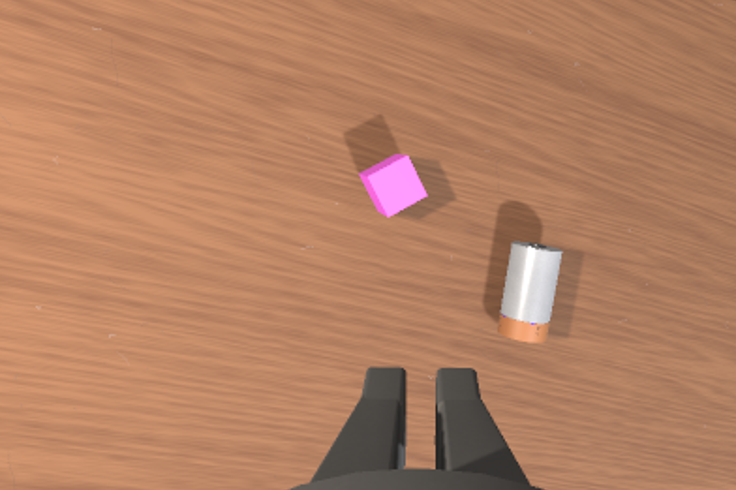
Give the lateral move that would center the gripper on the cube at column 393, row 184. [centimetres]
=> 1.8 left
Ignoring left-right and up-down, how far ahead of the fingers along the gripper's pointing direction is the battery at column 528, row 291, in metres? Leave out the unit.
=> 0.258
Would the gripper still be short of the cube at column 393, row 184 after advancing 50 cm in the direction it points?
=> No
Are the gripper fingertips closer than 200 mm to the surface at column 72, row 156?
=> No
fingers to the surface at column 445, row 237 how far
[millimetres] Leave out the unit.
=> 280
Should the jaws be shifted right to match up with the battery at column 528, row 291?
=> Yes
